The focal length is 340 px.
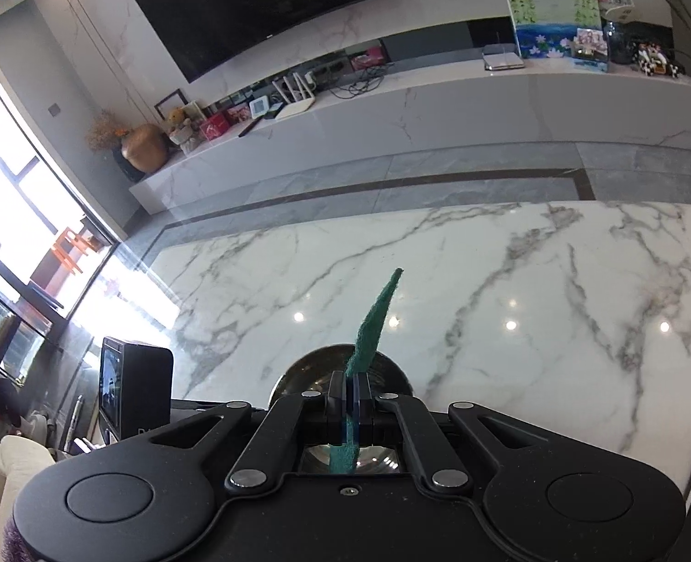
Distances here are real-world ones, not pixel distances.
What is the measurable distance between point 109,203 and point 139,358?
2.82 m

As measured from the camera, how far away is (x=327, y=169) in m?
1.63

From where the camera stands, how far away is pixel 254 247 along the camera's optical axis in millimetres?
629

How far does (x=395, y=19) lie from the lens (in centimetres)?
115.5

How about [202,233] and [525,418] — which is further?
[202,233]

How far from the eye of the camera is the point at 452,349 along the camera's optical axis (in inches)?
13.71

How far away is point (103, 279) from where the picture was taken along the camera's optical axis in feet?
7.04

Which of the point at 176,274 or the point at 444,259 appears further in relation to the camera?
the point at 176,274

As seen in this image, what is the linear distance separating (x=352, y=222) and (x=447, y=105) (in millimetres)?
955

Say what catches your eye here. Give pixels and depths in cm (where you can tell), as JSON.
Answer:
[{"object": "long white cabinet", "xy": [444, 122], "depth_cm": 125.4}, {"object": "black camera-like box", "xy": [136, 388], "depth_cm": 16.2}, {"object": "bowl", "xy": [306, 374]}]

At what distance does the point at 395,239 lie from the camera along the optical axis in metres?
0.49

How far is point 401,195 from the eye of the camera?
1.26 m

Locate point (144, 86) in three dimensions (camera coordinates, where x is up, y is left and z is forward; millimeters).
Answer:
(1309, 1330, 1726)

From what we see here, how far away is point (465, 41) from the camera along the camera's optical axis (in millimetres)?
1178

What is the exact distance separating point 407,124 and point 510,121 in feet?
1.41

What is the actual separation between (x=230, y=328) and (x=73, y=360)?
6.442 ft

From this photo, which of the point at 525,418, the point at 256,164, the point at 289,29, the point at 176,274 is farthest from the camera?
the point at 256,164

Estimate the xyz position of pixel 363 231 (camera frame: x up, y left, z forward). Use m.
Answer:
(0.076, -0.028, 0.531)
